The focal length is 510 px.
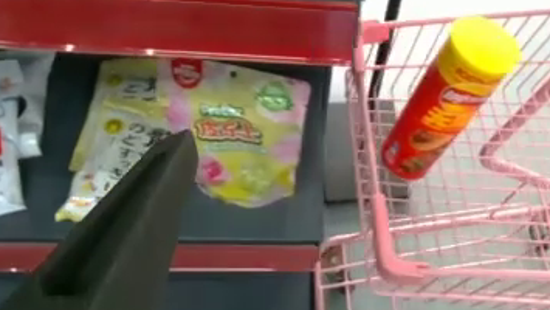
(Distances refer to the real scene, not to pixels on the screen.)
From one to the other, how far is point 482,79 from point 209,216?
395mm

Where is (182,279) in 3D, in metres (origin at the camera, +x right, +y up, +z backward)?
(-0.183, -0.252, -1.058)

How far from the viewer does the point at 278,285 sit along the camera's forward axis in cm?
103.8

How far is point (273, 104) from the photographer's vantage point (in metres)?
0.56

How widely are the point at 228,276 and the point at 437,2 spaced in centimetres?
124.1

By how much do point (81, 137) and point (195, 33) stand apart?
46.8 cm

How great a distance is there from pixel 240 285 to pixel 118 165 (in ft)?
1.47

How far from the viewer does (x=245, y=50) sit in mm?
325

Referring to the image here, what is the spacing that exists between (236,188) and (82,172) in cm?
19.7

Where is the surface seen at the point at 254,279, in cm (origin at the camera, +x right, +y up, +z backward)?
(-3.9, -25.4, -104.7)

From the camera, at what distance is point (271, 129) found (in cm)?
57.8

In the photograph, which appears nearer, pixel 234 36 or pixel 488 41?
pixel 234 36

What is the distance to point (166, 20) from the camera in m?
0.32

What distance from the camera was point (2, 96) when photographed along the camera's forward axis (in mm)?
727

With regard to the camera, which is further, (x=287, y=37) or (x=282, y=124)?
(x=282, y=124)

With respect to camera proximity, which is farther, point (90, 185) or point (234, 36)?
point (90, 185)

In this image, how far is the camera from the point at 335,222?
124.0cm

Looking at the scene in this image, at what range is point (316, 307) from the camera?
1.02 metres

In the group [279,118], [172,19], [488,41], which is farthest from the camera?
[279,118]

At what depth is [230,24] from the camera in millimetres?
315

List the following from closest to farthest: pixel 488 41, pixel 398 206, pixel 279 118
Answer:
pixel 488 41 → pixel 279 118 → pixel 398 206

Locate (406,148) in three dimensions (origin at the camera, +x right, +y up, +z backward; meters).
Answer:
(0.147, 0.007, -0.558)
